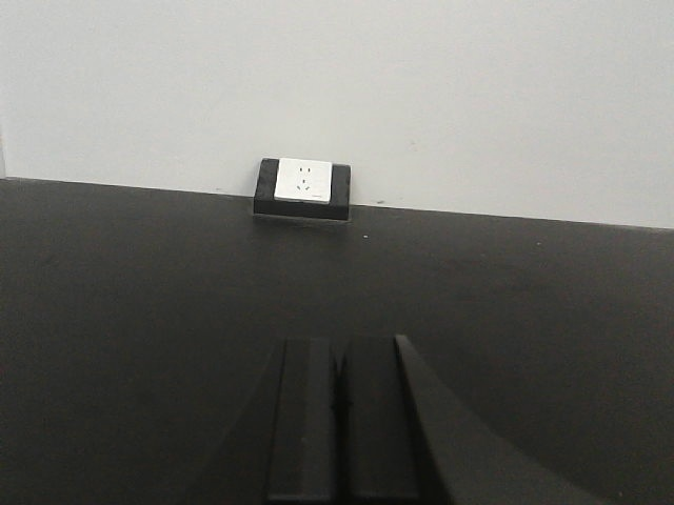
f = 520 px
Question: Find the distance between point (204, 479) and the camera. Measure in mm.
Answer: 74 mm

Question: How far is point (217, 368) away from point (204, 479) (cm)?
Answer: 36.3 cm

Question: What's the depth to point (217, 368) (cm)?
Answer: 42.2 cm

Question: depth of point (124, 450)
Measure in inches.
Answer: 13.1 in

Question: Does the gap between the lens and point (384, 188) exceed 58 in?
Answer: no

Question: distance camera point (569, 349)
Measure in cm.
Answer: 49.5 cm

